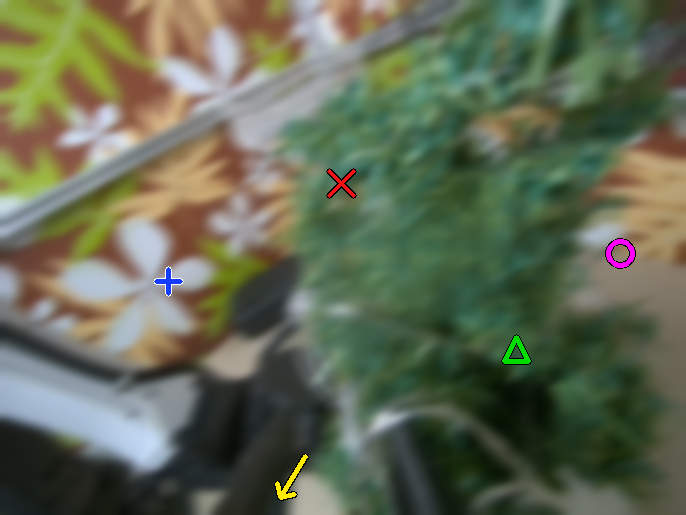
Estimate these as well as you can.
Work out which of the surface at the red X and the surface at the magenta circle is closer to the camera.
The surface at the red X
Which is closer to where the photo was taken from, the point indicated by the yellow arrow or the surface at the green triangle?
The point indicated by the yellow arrow
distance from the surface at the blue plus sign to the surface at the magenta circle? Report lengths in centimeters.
84.0 cm
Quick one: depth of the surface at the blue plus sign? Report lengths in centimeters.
62.6 cm
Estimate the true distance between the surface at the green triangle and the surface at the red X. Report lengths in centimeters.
8.9 cm
